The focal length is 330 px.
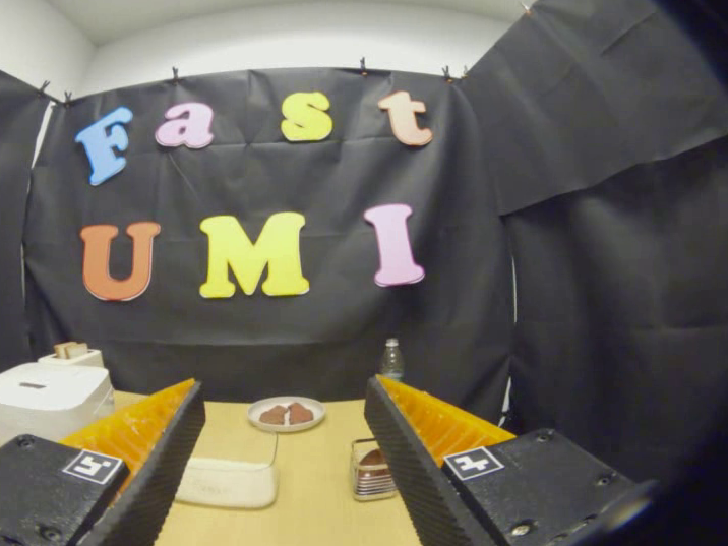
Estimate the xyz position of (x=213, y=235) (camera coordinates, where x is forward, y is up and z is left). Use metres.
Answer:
(0.963, 0.137, 0.482)

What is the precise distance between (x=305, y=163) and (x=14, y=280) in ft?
3.871

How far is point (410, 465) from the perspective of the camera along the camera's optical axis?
0.307 ft

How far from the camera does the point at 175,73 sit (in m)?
0.919

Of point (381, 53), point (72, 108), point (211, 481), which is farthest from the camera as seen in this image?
point (381, 53)

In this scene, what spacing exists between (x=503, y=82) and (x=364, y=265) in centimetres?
96.3

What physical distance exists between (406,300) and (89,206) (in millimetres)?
1176

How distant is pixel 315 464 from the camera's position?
524mm

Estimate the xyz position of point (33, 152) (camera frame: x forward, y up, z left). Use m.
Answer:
(0.674, 0.542, 1.240)

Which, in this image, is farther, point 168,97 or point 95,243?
point 168,97

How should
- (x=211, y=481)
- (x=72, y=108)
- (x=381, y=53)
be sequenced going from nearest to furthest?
(x=211, y=481) → (x=72, y=108) → (x=381, y=53)

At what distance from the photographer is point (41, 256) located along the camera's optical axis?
722 mm

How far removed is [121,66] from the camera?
1.224 m

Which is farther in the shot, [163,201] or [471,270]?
[471,270]

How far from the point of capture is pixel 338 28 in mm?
1477

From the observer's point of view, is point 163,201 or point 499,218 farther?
point 499,218

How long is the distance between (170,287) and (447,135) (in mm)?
1189

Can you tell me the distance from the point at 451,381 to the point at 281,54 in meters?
1.964

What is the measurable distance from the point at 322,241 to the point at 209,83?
0.861 metres

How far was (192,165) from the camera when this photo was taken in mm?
959

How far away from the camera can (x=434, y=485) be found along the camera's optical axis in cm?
7.4

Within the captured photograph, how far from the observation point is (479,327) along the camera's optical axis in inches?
43.49

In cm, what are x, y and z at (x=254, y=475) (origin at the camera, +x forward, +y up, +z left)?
(44.1, -40.3, 15.7)
